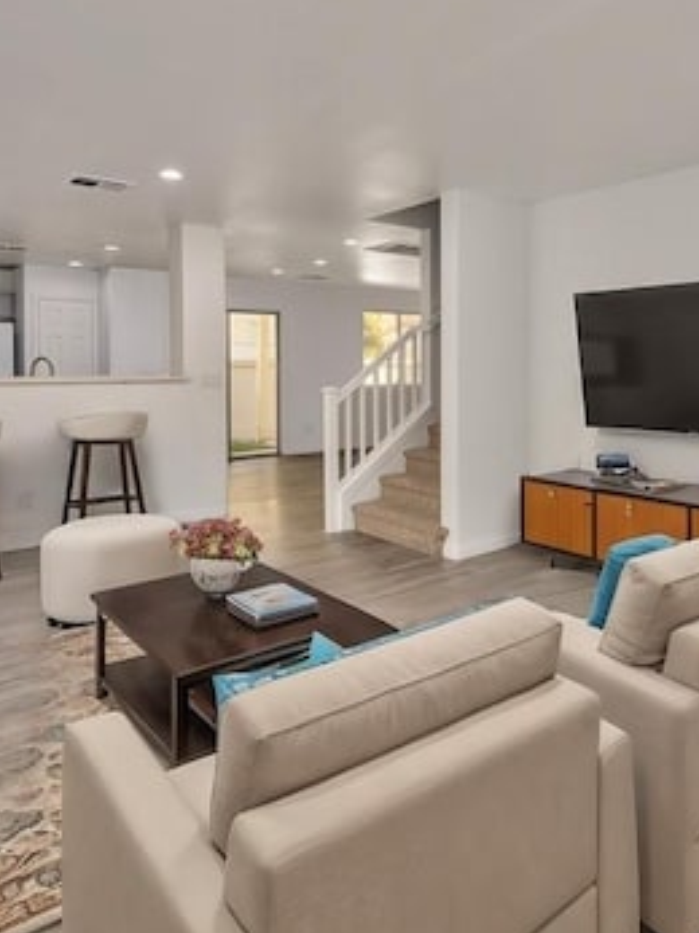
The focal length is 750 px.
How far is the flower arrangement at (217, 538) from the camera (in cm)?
273.6
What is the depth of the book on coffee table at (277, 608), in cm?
257.2
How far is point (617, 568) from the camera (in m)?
2.02
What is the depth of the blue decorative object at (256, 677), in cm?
141.1
